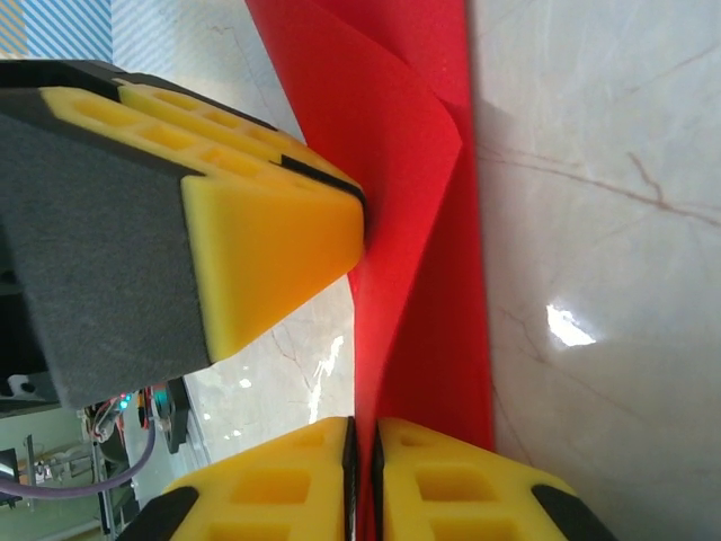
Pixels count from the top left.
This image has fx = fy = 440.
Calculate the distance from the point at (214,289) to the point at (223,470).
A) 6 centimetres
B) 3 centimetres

B)

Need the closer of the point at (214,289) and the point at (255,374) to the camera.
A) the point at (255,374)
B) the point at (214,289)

B)

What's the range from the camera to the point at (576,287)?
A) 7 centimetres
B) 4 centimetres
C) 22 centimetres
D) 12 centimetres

A)

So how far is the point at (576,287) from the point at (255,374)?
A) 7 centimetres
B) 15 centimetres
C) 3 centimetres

B)

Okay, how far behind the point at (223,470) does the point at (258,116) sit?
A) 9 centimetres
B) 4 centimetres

A)

